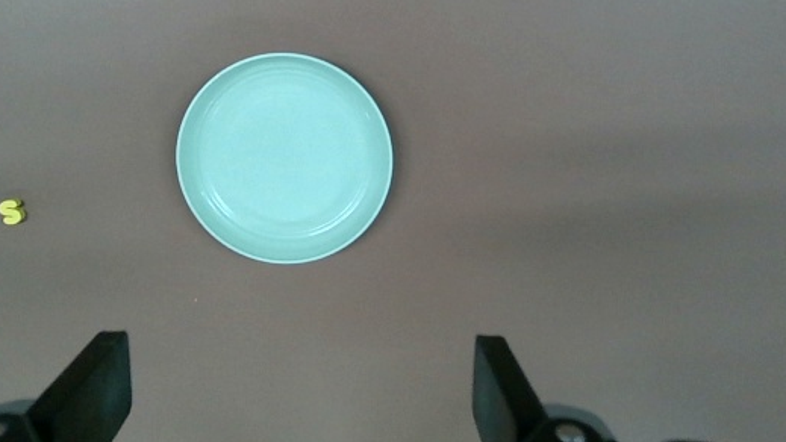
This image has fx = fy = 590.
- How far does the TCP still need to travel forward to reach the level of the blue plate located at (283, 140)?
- 39.4 cm
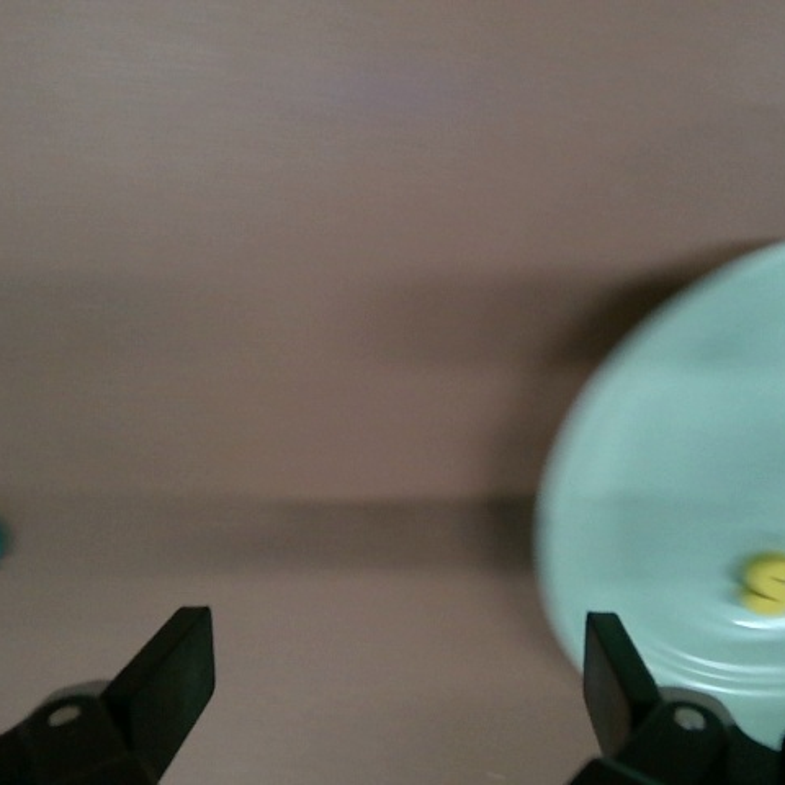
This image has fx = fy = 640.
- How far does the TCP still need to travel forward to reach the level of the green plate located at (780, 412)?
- 6.1 cm
